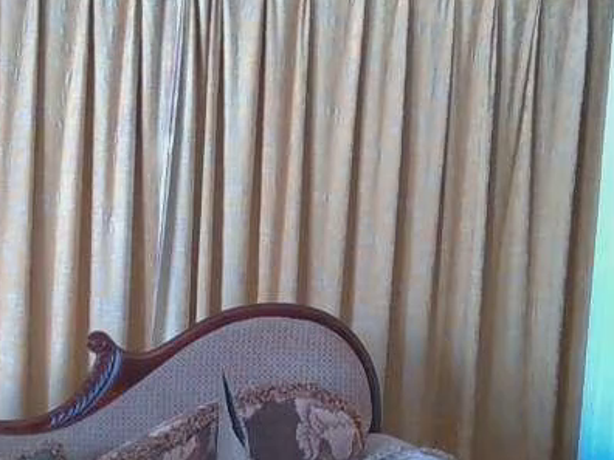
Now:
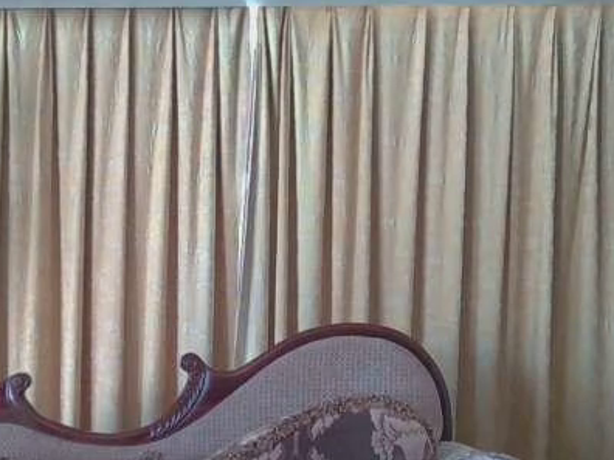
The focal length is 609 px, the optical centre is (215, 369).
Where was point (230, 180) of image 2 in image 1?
[151, 142]
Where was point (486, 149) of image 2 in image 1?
[422, 125]
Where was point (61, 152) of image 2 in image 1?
out of view
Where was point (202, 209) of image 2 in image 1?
[119, 172]
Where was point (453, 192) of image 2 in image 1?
[388, 169]
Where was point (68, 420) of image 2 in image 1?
out of view
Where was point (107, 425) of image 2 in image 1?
[9, 412]
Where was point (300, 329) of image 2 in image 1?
[223, 308]
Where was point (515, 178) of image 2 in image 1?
[451, 158]
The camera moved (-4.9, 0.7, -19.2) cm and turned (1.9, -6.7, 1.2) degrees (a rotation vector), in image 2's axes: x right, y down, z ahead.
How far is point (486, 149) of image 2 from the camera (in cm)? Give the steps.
Match in image 1: (422, 125)
Lens distortion: small
Without the rotation = (422, 125) rotated by (-1.9, 6.7, -1.2) degrees = (496, 132)
Disparity in y = 132 − 149 = -17 px
Pixels from centre = 132 − 369 = -237 px
Depth = (focal length × move down − pixels from centre × move ahead) ÷ disparity = (609 × 0.7 − (-237) × (-19.2)) ÷ (-17) = (426.3 − 4550.4) ÷ (-17) = -4124.1 ÷ (-17) = 242.6 cm
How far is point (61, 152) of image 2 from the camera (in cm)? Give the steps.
Match in image 1: out of view, so can't triangulate
Depth by eye ≈ 247.5 cm
